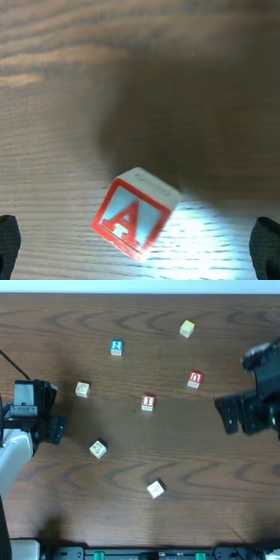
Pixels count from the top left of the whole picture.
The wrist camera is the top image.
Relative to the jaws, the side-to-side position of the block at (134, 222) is 0.2 centimetres to the right.
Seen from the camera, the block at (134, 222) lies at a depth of 11.1 centimetres.
